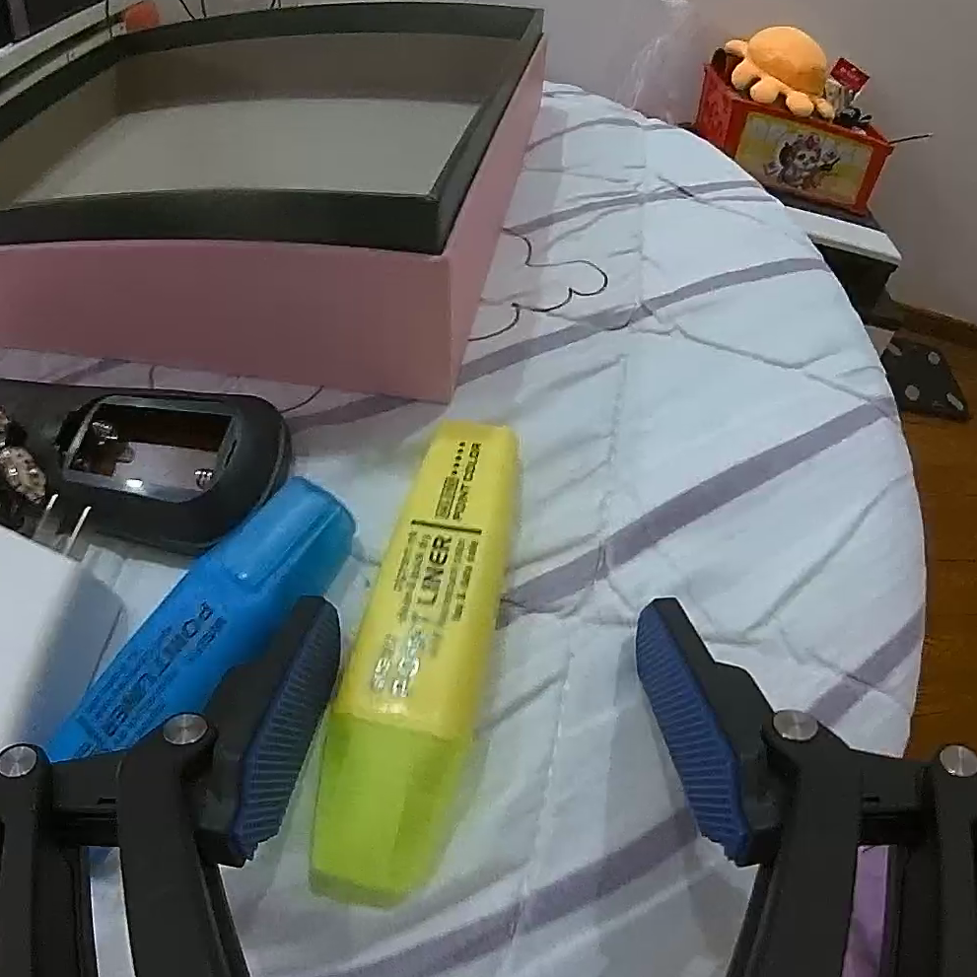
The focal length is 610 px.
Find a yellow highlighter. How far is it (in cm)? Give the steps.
Pixel: (422, 650)
Endpoints: (353, 648), (487, 679)
Size in the image = sqrt((487 - 353)^2 + (679 - 648)^2) = 138 px
Physical size ≈ 2.5 cm
Distance from the camera = focal length * physical size / size in the image = 610 * 2.5 / 138 = 11.1 cm
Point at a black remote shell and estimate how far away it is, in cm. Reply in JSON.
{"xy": [171, 462], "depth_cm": 13.8}
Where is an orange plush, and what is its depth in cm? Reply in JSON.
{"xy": [785, 62], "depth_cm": 74.8}
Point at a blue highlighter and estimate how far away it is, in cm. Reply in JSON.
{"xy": [200, 620], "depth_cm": 10.6}
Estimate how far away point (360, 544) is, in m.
0.13
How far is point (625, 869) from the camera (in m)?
0.09
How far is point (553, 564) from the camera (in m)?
0.13
